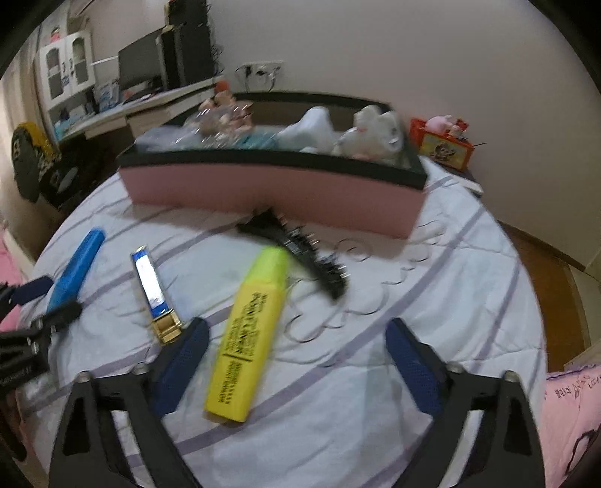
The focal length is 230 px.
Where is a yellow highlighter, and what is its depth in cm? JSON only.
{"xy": [245, 346], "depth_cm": 10.7}
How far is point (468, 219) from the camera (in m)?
0.18
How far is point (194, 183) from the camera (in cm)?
17.3
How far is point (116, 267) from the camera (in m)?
0.15
